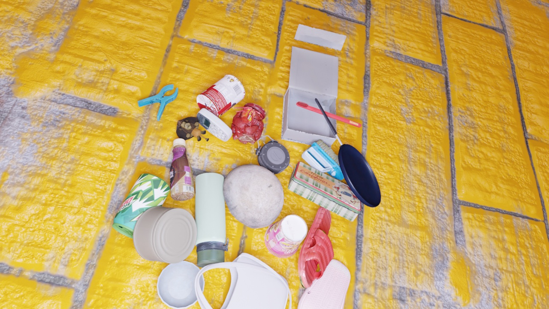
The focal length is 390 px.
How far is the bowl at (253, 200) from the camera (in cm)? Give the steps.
Edges: (254, 164), (254, 228)
Physical span ≈ 16.6 cm
Span in pixels = 228 − 164 = 64 px
Depth = focal length × physical span ÷ span in pixels = 390 × 16.6 ÷ 64 = 101.2 cm
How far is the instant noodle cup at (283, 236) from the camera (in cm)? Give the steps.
Edges: (297, 215), (272, 254)
Physical span ≈ 11.8 cm
Span in pixels = √((297 − 272)² + (254 − 215)²) = 46 px
Depth = focal length × physical span ÷ span in pixels = 390 × 11.8 ÷ 46 = 100.0 cm
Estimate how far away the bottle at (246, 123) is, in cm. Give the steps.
Edges: (251, 103), (251, 144)
Physical span ≈ 11.8 cm
Span in pixels = 144 − 103 = 41 px
Depth = focal length × physical span ÷ span in pixels = 390 × 11.8 ÷ 41 = 112.2 cm
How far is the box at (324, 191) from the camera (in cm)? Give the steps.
Edges: (292, 174), (361, 208)
Physical span ≈ 21.3 cm
Span in pixels = √((361 − 292)² + (208 − 174)²) = 77 px
Depth = focal length × physical span ÷ span in pixels = 390 × 21.3 ÷ 77 = 107.9 cm
